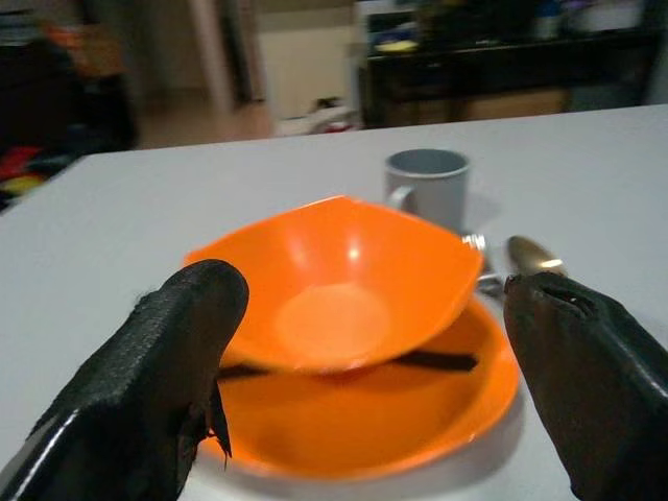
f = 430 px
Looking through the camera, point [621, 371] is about 6.4 centimetres away.
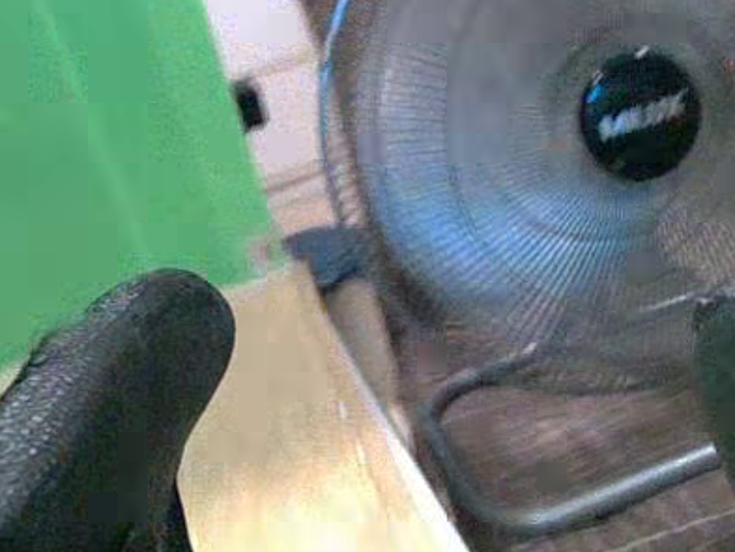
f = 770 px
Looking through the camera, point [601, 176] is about 54.1 centimetres away.
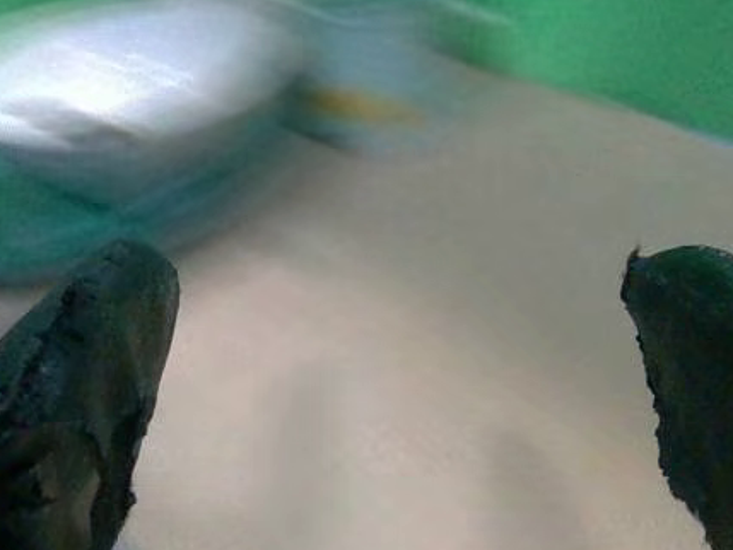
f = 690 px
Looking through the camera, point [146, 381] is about 8.7 centimetres away.
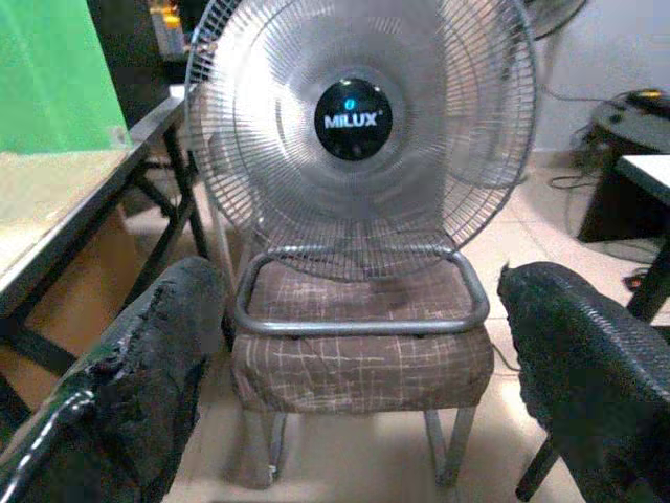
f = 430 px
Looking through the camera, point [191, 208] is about 89.0 centimetres away.
